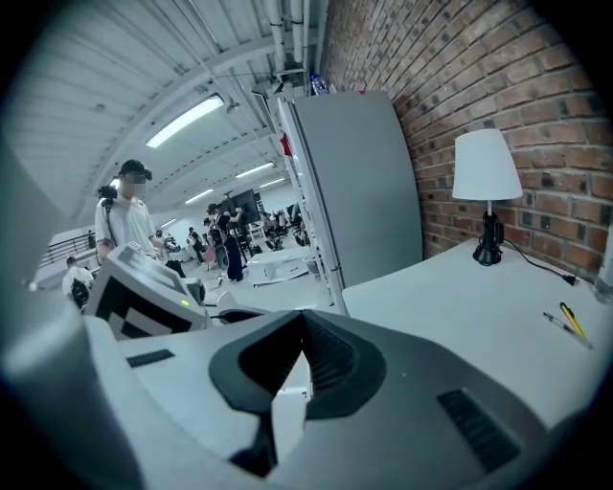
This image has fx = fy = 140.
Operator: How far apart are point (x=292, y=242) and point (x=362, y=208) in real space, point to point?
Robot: approx. 10.3 ft
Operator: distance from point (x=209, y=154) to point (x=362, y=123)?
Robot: approx. 11.6 ft
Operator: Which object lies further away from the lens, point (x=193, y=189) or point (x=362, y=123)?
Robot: point (x=193, y=189)
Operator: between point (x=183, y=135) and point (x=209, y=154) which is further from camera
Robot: point (x=209, y=154)
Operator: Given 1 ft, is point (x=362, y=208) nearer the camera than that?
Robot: no
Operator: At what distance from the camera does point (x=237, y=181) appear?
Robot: approx. 11.4 ft
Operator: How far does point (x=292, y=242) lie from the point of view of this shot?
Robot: approx. 12.2 ft
